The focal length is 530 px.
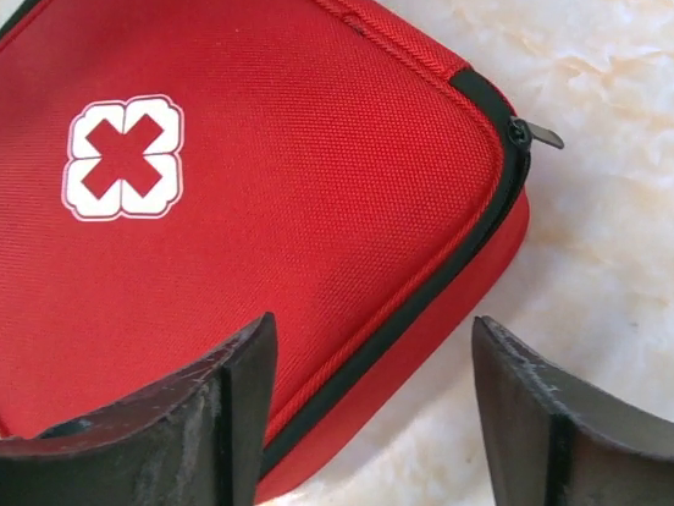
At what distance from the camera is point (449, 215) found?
181 millimetres

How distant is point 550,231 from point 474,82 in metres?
0.101

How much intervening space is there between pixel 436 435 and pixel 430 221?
126mm

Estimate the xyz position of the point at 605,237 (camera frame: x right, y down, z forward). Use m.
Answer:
(0.133, -0.008, 0.249)

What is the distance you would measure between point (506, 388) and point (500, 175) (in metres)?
0.096

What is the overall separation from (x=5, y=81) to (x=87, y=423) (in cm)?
24.6

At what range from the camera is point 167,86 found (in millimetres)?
232

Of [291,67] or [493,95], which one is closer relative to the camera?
[493,95]

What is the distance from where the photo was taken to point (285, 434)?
181 millimetres

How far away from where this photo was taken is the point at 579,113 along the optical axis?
0.881 feet

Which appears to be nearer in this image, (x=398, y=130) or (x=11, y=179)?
(x=398, y=130)

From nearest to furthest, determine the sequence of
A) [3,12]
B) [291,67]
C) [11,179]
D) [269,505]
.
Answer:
[291,67]
[11,179]
[269,505]
[3,12]

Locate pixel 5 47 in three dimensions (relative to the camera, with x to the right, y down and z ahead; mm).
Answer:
(-163, -102, 277)

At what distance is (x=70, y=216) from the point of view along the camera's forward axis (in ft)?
0.752

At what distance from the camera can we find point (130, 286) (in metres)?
0.214

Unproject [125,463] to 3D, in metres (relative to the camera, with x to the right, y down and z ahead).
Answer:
(-0.024, 0.024, 0.063)

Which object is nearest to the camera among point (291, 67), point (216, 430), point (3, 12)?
point (216, 430)

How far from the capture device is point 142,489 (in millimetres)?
67

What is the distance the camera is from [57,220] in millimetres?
231

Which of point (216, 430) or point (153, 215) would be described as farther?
point (153, 215)

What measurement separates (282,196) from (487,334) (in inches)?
4.04

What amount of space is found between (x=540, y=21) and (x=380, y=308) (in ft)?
0.689

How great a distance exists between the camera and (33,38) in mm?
271
